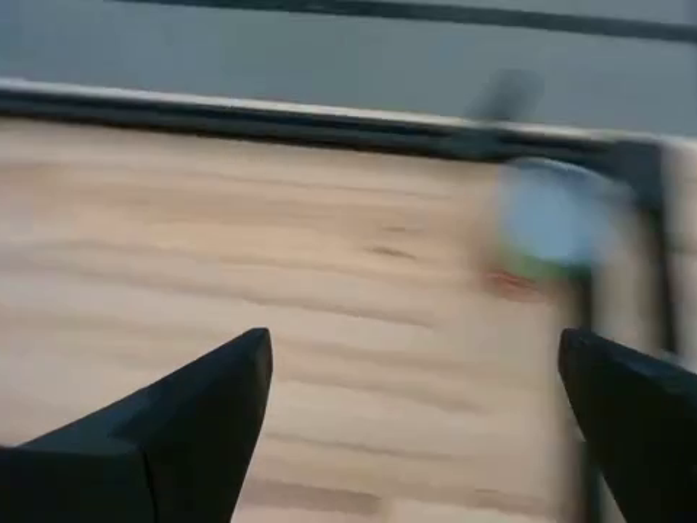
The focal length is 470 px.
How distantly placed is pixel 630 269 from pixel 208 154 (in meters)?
0.342

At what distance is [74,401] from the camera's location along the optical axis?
34.1 cm

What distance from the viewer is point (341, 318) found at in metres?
0.342

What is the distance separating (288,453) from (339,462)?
3.4 cm

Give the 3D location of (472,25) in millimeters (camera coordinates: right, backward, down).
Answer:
(404, -1511, -766)

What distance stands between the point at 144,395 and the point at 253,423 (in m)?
0.027

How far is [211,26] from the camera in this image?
158.1cm

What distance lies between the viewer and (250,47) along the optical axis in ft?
5.043

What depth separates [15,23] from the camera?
166.5 cm

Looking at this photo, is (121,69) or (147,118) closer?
(147,118)

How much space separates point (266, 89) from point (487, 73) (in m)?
0.681

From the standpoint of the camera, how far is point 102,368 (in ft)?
1.141

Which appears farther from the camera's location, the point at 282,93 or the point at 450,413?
the point at 282,93

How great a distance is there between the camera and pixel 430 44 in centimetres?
148.9

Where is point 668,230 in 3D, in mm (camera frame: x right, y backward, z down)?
(237, -334, -23)

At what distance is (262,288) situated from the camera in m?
0.357

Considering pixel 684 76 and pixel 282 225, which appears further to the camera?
pixel 684 76

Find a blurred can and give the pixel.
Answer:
[558,218]
